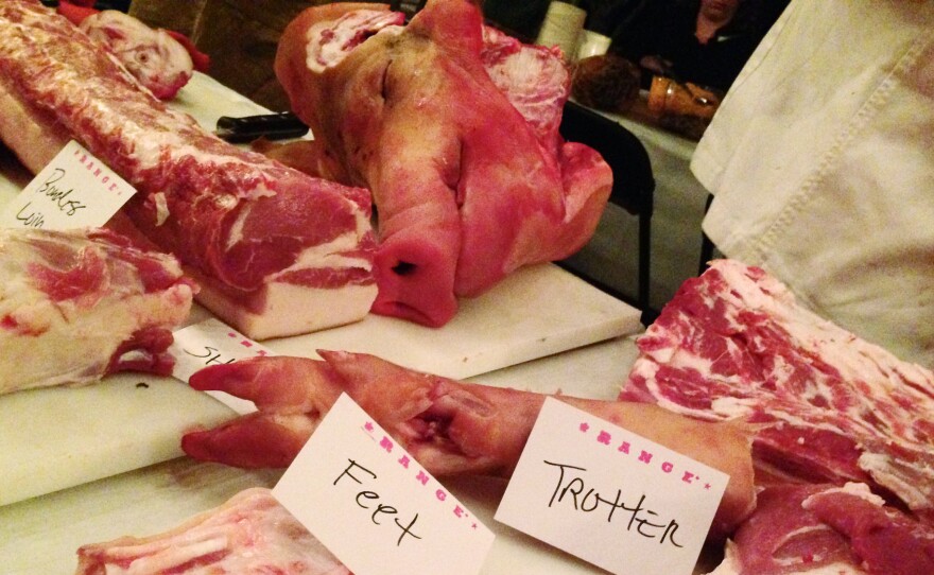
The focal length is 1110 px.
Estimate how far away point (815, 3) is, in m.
0.902
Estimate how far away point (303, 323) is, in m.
0.697
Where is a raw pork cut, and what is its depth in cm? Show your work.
Location: (436, 419)
Edges: (190, 381), (746, 453)
Apparent size = √((746 − 190)² + (453 − 381)²) = 561 px
Real size ≈ 28.8 cm
Distance from the camera = focal length × real size / apparent size = 1110 × 28.8 / 561 = 57.0 cm
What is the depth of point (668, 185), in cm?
122.2
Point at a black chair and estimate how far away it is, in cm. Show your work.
Location: (622, 190)
Edges: (599, 114), (650, 321)
Apparent size = √((650 − 599)² + (321 − 114)²) = 213 px
Real size ≈ 20.5 cm
Distance from the camera = focal length × real size / apparent size = 1110 × 20.5 / 213 = 106.8 cm
